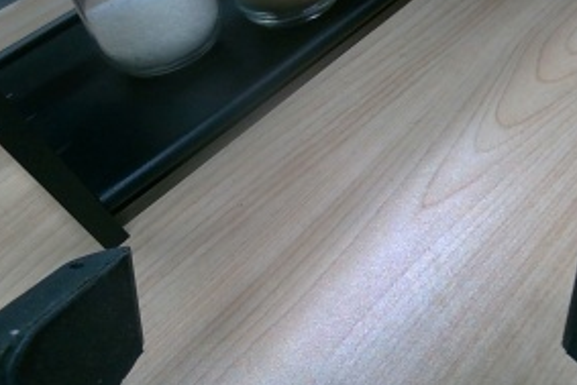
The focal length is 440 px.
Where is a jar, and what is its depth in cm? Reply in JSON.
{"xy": [153, 29], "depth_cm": 19.9}
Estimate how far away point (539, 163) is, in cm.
14.4
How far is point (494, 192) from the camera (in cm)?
14.2
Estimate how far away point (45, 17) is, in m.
0.362
